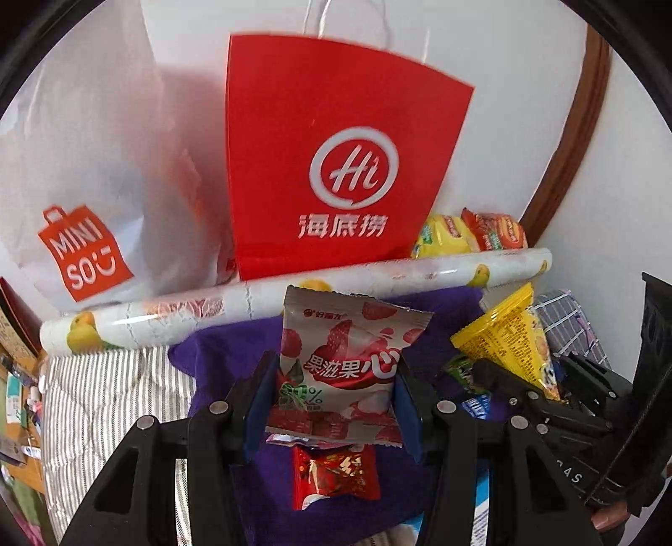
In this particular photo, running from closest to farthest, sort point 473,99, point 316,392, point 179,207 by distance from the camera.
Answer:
1. point 316,392
2. point 179,207
3. point 473,99

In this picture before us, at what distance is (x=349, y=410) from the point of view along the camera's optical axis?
0.335 feet

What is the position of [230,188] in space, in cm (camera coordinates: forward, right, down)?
(19.6, -8.5, -8.8)

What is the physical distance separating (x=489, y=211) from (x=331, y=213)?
0.441 m

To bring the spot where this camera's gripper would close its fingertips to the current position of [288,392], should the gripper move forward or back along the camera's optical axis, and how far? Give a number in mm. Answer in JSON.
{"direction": "back", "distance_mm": 28}

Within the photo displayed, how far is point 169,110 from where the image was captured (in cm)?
15.3

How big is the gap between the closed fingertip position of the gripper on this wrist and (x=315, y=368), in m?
0.028

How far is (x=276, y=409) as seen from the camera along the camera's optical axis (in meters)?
0.102

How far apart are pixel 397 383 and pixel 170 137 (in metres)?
0.249

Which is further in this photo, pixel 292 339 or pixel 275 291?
pixel 275 291

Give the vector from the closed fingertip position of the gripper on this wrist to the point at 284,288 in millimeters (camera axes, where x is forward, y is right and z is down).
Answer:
(105, -42, -38)

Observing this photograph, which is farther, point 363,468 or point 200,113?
point 200,113

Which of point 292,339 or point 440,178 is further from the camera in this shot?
point 440,178

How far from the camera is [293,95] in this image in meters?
0.148

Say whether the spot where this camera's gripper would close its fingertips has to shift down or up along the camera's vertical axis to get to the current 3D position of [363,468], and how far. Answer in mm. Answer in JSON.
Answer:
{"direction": "down", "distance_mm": 104}

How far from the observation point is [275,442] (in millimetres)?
157

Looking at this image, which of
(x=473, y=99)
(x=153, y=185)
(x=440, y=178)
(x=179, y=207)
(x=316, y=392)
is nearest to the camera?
(x=316, y=392)

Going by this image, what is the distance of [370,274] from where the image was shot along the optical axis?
264 millimetres

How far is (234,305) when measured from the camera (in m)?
0.220

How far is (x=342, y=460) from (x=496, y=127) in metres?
0.533

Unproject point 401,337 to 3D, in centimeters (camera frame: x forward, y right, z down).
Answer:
(10.9, 3.1, 2.0)

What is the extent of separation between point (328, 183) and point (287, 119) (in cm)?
7.2

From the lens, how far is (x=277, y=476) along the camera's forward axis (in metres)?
0.169

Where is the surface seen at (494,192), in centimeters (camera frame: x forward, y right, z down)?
(44.3, 35.0, -21.2)

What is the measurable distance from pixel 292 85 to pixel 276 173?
0.078m

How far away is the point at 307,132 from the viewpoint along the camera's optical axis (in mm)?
176

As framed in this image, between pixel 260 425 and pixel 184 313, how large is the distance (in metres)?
0.164
